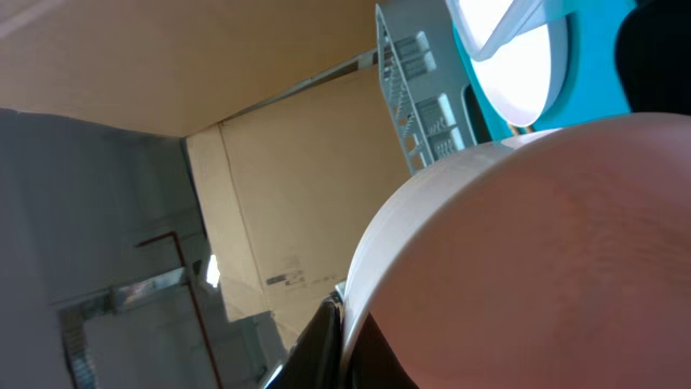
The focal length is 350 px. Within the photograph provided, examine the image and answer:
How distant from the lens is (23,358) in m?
2.31

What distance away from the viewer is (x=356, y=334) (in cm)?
7.3

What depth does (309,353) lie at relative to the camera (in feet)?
0.21

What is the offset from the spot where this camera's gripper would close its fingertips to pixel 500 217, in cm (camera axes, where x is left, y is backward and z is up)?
(-5.9, -3.6, 2.6)

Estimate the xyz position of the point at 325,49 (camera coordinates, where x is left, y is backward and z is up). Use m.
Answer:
(0.042, -0.878, 0.361)

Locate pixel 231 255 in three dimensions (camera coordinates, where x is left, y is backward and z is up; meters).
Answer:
(0.380, -1.200, -0.214)

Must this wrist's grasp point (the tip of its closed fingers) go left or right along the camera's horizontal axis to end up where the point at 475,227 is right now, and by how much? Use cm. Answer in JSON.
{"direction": "right", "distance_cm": 5.0}

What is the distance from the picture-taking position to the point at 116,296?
2.74 meters

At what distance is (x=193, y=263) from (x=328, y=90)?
2566 millimetres

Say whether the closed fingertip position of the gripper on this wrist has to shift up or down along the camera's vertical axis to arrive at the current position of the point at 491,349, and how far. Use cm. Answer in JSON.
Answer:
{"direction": "down", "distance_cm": 2.9}

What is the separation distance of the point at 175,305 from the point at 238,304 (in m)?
2.23

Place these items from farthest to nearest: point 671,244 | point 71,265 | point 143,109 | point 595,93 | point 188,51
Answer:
point 71,265, point 143,109, point 188,51, point 595,93, point 671,244

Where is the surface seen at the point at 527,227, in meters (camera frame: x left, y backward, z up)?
(-0.070, -0.133, -0.013)

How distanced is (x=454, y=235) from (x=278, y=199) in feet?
3.53

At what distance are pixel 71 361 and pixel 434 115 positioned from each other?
3.15m

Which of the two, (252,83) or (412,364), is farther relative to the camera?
(252,83)

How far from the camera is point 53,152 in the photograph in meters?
2.63

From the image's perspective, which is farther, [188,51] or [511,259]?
[188,51]

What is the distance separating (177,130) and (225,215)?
321 mm

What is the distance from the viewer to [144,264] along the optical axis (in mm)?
2941

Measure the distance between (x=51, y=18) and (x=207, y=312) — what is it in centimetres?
312.1

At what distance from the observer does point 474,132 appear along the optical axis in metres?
0.50

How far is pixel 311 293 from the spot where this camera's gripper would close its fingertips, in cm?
113.1

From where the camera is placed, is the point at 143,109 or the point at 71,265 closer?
the point at 143,109

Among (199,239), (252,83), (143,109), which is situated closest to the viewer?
(143,109)

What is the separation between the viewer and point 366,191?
1.15 m

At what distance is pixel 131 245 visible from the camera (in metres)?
2.90
